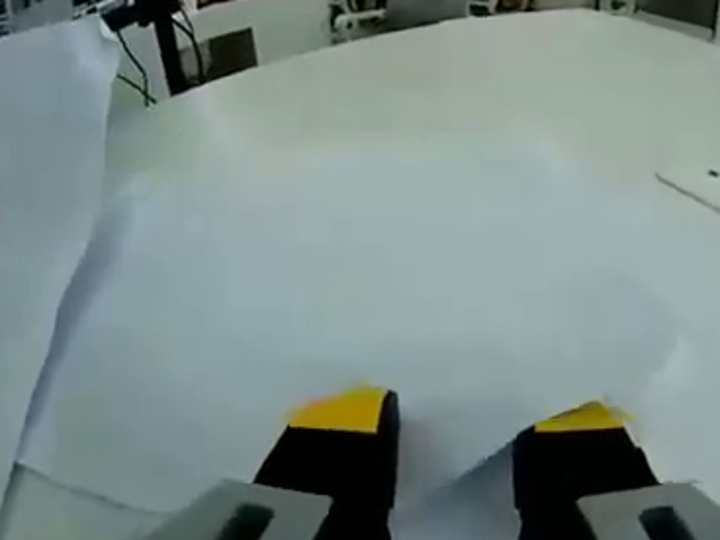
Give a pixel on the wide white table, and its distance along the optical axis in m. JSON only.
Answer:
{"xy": [611, 104], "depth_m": 0.275}

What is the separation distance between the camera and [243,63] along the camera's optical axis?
5.400 ft

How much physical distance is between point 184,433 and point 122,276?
4.27 inches

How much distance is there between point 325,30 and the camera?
1.800 metres

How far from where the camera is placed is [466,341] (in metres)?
0.145

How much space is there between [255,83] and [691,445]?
47.7cm

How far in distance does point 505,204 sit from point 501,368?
0.098m

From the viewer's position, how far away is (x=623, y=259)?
0.514 ft

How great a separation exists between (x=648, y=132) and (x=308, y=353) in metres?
0.278

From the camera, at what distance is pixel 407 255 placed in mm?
183

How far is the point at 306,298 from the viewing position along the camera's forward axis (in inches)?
6.82

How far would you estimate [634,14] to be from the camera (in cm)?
118.2

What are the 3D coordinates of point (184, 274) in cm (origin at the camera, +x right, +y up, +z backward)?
(-8.9, -0.5, -19.5)

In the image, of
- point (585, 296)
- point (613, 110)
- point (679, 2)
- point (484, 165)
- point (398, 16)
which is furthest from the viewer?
point (398, 16)

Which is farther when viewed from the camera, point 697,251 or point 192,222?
point 192,222

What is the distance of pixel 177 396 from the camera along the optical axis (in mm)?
145

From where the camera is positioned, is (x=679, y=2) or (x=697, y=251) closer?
(x=697, y=251)

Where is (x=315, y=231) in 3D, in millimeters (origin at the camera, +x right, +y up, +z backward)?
(-22, 19, -205)
